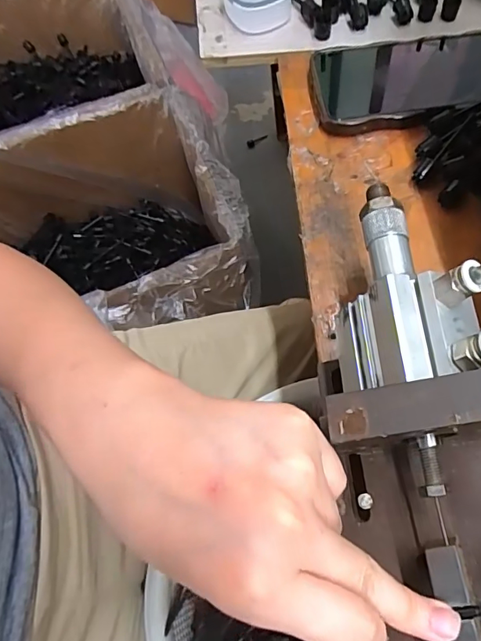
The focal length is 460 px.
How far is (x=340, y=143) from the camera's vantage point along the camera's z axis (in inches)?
13.50

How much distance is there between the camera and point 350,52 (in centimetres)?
37.0

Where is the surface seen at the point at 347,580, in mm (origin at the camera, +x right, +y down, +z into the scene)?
(39, 90, 157)

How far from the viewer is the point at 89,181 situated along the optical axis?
0.833 metres

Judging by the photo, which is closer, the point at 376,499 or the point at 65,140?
the point at 376,499

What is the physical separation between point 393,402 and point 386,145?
0.778 feet

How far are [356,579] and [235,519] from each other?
52 millimetres

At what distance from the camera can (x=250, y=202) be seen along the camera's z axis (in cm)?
129.8

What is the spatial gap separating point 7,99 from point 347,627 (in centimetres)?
106.1

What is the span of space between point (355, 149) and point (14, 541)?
36.8cm

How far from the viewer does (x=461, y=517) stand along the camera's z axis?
0.212m

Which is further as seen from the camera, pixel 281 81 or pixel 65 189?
pixel 65 189

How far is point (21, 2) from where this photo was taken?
2.979ft

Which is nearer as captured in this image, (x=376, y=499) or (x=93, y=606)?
(x=376, y=499)

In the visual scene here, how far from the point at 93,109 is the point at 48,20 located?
0.341 meters

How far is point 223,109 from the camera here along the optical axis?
90.3 cm

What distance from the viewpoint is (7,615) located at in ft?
1.087

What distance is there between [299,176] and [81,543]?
0.334 m

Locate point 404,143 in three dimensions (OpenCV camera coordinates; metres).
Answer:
(0.129, -0.136, 0.338)

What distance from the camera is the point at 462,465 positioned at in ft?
0.710

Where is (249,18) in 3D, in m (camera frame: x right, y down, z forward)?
(0.013, -0.253, 0.391)

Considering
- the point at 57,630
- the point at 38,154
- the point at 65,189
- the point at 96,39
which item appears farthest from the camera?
the point at 96,39

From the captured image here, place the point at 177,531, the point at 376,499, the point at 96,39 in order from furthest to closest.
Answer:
the point at 96,39
the point at 376,499
the point at 177,531
